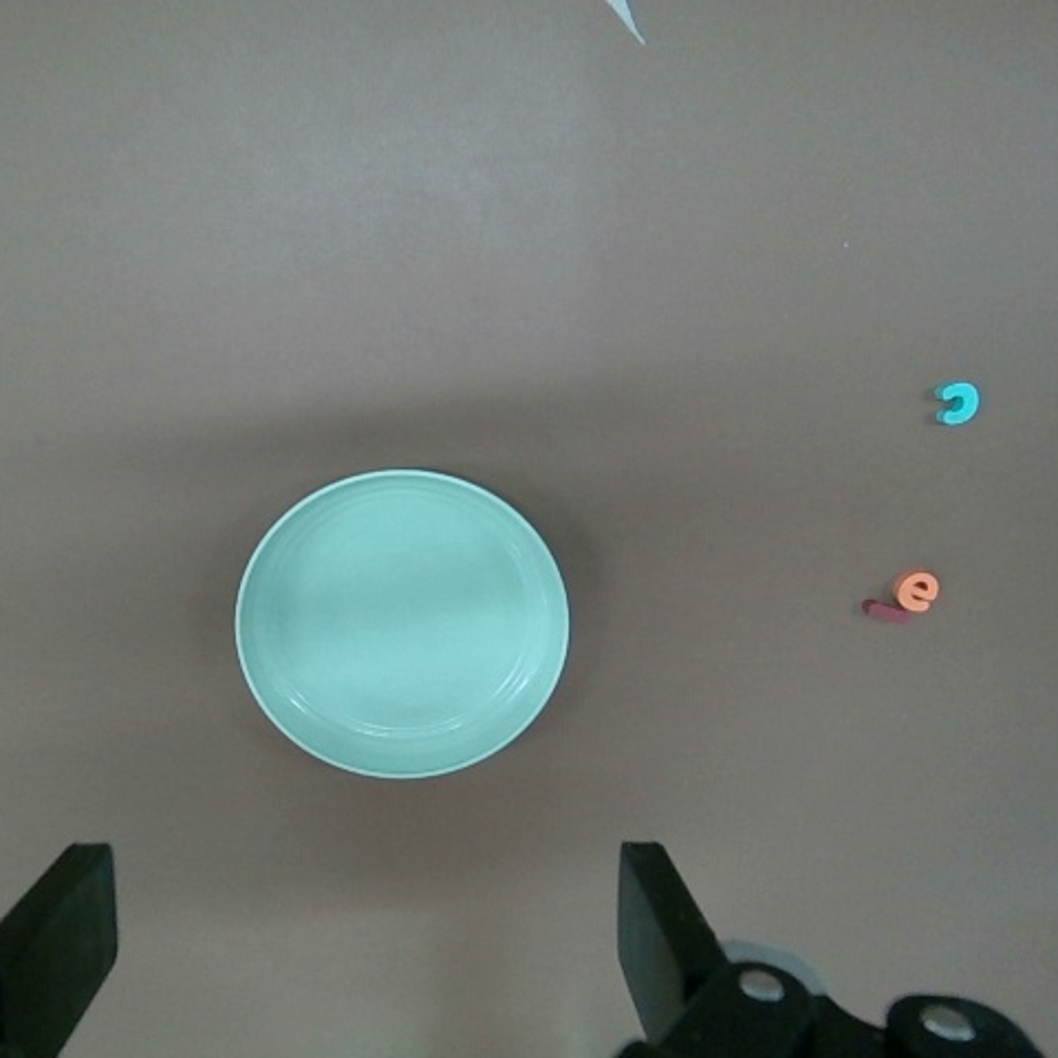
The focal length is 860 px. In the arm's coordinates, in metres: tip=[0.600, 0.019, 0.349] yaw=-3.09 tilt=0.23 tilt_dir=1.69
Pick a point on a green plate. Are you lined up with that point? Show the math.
Green plate: at (402, 627)
Spot straight below the gripper: (394, 453)
Offset right in the image ≈ 0.001 m
Offset up in the image ≈ -0.107 m
Image right, in the arm's axes = (cos(yaw), sin(yaw)) = (cos(-3.09), sin(-3.09)) = (-0.999, -0.052)
Image up, in the arm's axes = (-sin(yaw), cos(yaw)) = (0.052, -0.999)
Move = offset right × image right + offset up × image up = 0.001 × (-0.999, -0.052) + (-0.107) × (0.052, -0.999) = (-0.007, 0.107) m
Target = tip + move = (0.600, 0.019) + (-0.007, 0.107) = (0.593, 0.126) m
Distance to move = √((-0.007)² + 0.107²) = 0.107 m
Lined up (within 0.02 m)? 0.107 ≥ 0.02, so no
